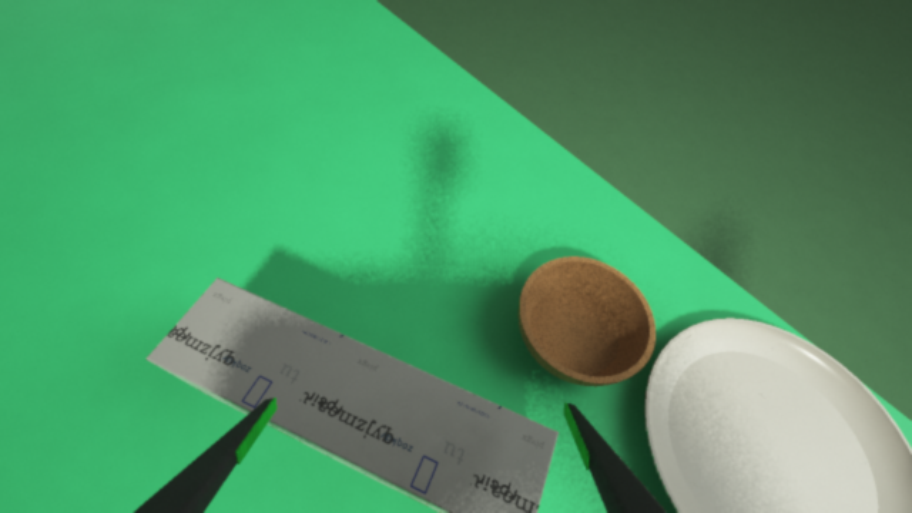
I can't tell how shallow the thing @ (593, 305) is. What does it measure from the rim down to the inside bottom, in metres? 0.025
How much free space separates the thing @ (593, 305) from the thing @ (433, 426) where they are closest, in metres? 0.040
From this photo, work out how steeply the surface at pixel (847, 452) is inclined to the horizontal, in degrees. 0
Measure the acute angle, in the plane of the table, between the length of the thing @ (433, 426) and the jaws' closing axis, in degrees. 22
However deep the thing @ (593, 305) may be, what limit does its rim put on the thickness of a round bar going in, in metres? 0.074
